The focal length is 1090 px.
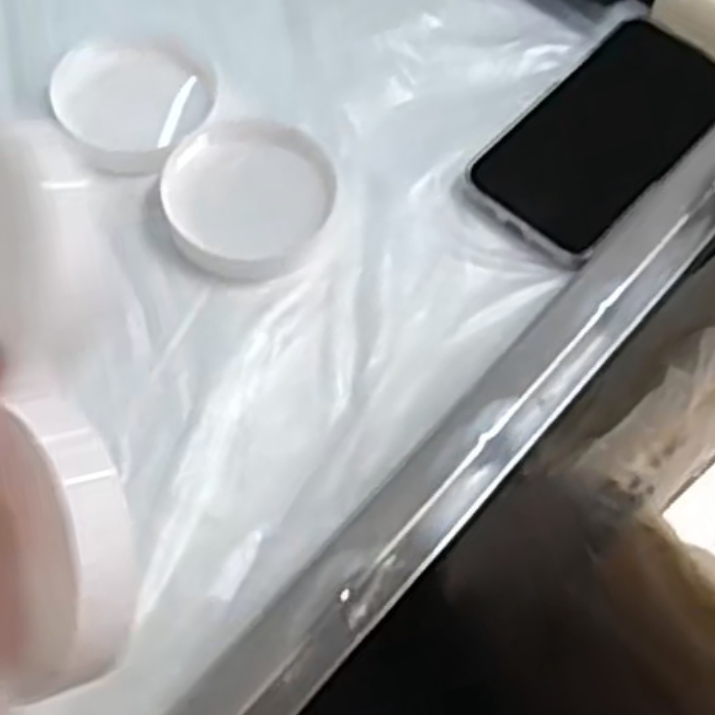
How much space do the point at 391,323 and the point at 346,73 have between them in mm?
142

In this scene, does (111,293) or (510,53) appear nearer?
(111,293)

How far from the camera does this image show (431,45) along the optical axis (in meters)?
0.542

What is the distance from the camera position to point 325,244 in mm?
484

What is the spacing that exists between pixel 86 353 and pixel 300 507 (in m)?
0.109

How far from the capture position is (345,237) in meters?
0.487

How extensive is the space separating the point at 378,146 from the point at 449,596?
0.710ft

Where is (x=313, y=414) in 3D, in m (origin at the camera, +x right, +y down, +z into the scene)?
(-0.018, 0.023, 0.443)

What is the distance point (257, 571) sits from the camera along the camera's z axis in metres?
0.411

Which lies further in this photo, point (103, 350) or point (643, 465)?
point (103, 350)

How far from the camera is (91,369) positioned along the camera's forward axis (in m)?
0.444

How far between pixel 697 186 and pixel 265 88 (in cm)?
20.8

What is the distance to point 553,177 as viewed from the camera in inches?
19.60

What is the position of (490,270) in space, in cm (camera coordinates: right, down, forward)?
(5.8, -3.8, 47.7)

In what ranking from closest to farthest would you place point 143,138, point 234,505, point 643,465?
point 643,465, point 234,505, point 143,138

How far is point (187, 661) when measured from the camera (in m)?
0.395

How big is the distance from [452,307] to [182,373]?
117mm

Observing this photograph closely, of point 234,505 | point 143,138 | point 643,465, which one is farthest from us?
point 143,138

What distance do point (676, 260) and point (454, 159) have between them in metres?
0.116

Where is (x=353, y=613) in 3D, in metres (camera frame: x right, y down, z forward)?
(-0.002, 0.085, 0.373)

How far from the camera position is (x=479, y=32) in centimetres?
55.1

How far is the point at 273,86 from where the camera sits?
526mm

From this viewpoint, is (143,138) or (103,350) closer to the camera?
(103,350)
